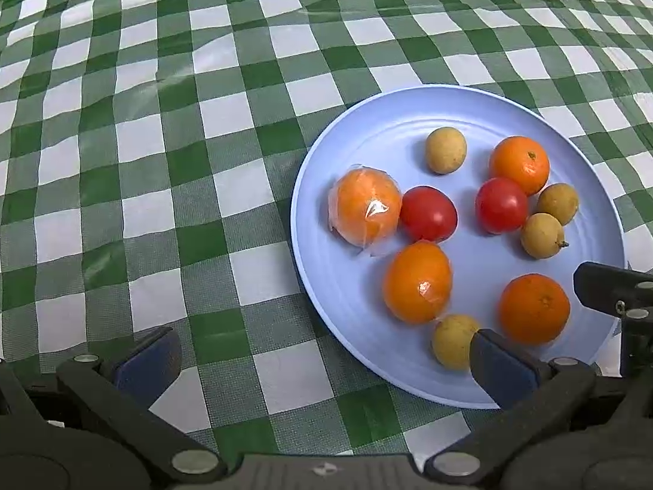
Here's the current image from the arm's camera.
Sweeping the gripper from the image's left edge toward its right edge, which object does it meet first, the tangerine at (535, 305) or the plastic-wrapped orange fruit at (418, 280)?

The plastic-wrapped orange fruit.

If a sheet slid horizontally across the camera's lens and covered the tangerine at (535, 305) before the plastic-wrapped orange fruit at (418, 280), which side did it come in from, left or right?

Right.

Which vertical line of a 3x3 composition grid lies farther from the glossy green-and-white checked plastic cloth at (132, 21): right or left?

Right.

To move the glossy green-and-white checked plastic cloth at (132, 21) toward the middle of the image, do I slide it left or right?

Right.

